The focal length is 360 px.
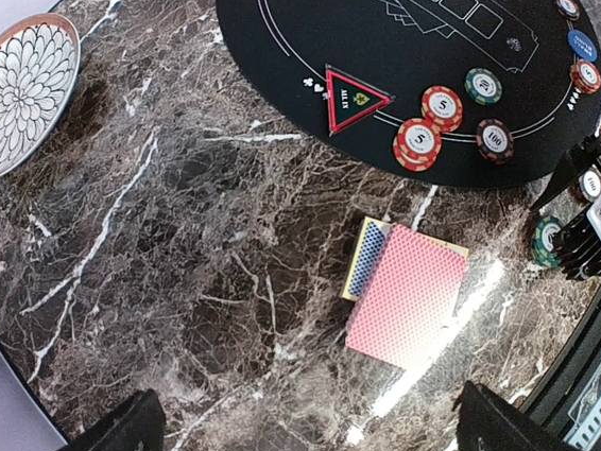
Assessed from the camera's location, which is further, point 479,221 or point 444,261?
point 479,221

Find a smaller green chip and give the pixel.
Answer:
(483, 85)

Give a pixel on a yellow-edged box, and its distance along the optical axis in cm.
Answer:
[362,256], 27.2 cm

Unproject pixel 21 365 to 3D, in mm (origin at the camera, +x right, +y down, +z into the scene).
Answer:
(-286, 145, 279)

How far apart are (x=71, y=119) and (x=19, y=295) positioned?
0.623 feet

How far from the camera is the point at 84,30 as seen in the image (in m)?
0.34

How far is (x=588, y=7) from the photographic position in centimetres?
33.7

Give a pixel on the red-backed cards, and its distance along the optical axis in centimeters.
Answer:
(407,293), 25.2 centimeters

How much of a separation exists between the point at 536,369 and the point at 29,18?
26.14 inches

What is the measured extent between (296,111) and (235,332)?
0.20 meters

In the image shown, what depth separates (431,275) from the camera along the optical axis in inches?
9.98

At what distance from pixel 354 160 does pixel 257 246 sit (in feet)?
0.36

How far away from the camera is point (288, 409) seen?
0.899 feet

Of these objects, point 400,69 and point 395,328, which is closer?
point 395,328

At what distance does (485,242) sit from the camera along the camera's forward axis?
292 mm

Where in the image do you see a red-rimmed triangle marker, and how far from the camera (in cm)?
(354, 97), 30.6 cm

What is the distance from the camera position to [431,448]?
26.5cm

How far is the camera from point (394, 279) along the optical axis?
0.832ft

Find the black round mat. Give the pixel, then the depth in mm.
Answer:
[290,28], 324 mm

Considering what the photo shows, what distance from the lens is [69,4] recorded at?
34.3 centimetres

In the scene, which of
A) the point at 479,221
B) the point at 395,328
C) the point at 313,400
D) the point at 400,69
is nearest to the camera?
the point at 395,328

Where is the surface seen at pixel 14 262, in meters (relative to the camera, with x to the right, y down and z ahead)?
(-0.296, 0.040, 0.295)
